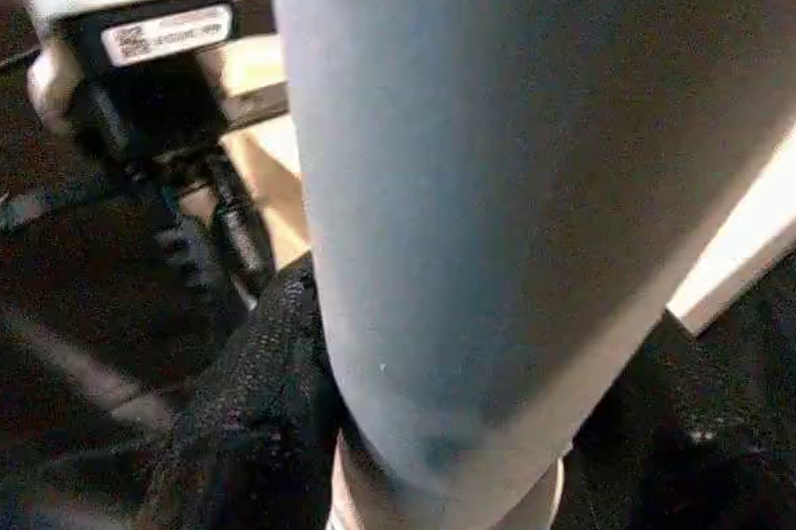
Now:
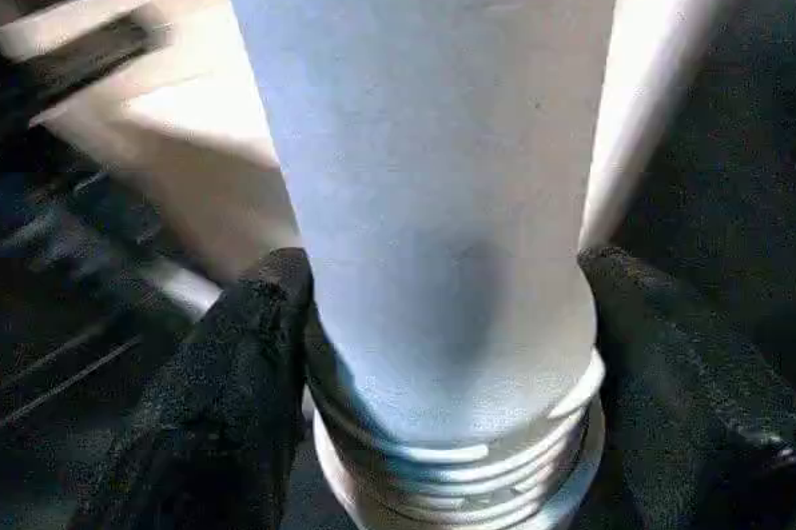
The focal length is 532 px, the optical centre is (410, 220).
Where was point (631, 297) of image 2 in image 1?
on the gripper
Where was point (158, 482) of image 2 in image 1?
on the gripper
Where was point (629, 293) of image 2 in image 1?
on the gripper
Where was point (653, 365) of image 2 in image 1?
on the gripper
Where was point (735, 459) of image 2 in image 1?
on the gripper
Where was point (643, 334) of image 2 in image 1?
on the gripper
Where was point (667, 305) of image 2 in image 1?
on the gripper
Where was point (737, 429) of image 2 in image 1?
on the gripper
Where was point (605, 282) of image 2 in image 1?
on the gripper
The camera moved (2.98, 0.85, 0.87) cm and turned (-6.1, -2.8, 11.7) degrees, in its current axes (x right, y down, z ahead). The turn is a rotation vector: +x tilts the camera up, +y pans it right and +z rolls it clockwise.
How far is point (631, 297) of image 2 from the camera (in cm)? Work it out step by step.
Match in image 1: it moves with the camera, so can't triangulate
Depth: about 7.6 cm
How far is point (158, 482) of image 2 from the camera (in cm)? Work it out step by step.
Match in image 1: it moves with the camera, so can't triangulate
Depth: about 5.2 cm
